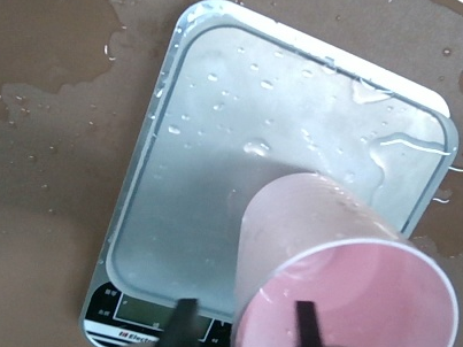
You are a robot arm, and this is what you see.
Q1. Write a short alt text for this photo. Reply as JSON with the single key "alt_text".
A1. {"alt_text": "A pink cup and a wet digital scale on a brown surface with water droplets, seen from above."}

Q2. Camera view: the pink cup at (345,313) left or right of the gripper?
A2. right

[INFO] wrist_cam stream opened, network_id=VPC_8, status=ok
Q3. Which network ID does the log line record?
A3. The log line records the network ID VPC_8.

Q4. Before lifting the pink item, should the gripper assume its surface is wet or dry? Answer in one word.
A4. Wet

Q5. After a 2 centimetres push forward along its pointing axis, is the end effector still shy of the pink cup at (345,313)?
A5. yes

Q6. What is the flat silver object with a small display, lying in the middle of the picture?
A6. A digital kitchen scale

